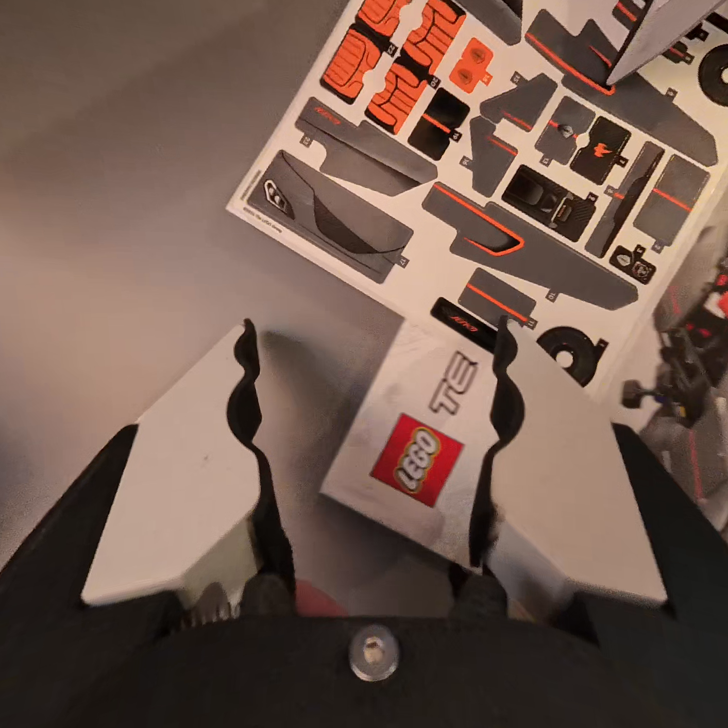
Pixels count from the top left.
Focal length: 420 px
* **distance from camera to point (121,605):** 5.9 centimetres
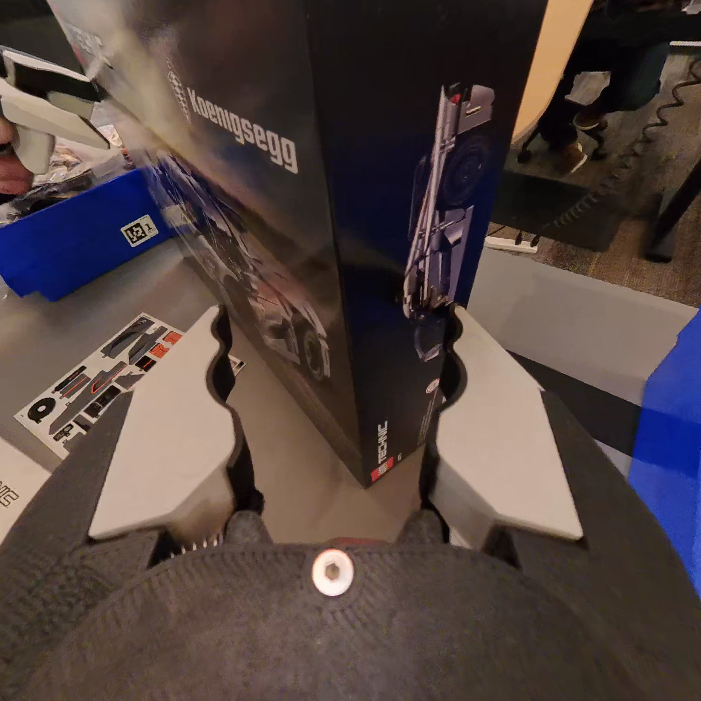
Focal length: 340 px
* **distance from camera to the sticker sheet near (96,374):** 33.6 centimetres
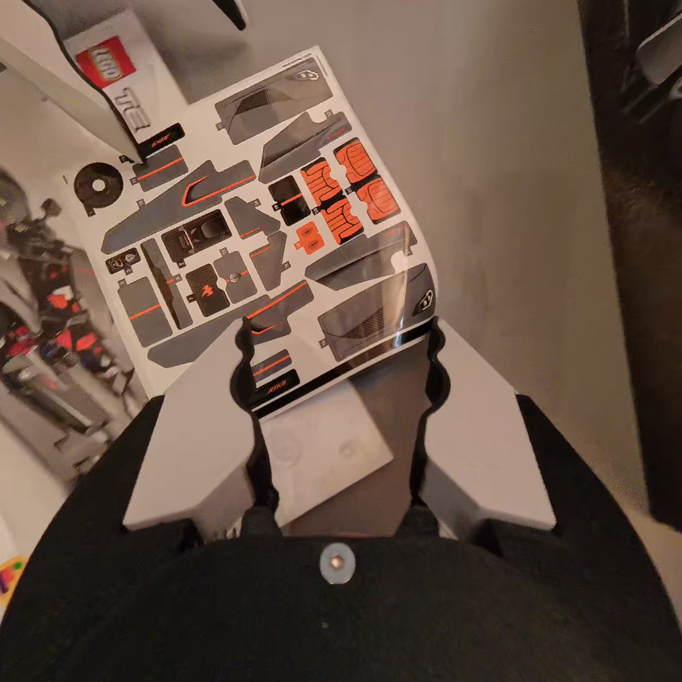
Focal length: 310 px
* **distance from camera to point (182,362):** 15.3 centimetres
